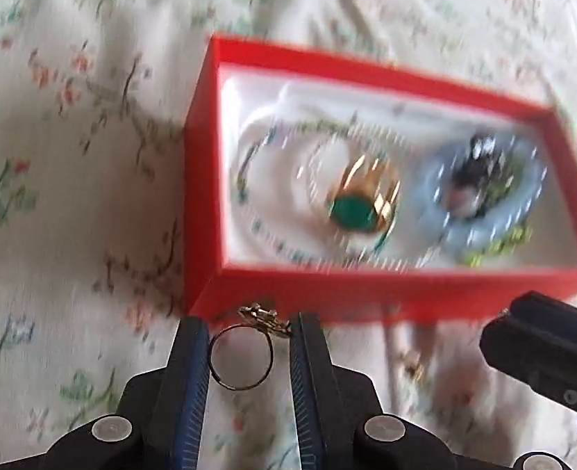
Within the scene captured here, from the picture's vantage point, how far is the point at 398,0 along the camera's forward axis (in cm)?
34.0

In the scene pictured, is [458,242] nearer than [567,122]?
Yes

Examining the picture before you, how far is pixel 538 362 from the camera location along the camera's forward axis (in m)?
0.142

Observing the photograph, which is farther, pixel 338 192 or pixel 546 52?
pixel 546 52

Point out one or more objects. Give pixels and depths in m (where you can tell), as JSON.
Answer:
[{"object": "thin gold ring", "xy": [241, 364]}, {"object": "red box", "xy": [393, 297], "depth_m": 0.178}]

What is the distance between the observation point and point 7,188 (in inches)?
6.73

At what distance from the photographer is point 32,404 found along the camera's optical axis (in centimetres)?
14.4

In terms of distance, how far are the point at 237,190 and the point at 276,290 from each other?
39mm

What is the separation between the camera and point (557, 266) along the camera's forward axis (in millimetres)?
209

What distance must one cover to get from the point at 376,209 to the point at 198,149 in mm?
68

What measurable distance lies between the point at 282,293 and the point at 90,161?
94 mm

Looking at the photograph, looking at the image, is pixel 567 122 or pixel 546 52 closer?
pixel 567 122

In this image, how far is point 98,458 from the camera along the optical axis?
2.65 inches

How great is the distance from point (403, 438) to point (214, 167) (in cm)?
10.3

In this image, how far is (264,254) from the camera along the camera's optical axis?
0.167 m

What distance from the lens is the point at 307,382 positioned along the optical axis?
94 millimetres

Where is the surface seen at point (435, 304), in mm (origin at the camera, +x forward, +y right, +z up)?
(195, 58, -28)

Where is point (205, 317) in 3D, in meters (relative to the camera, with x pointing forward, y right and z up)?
(0.180, -0.030, -0.030)
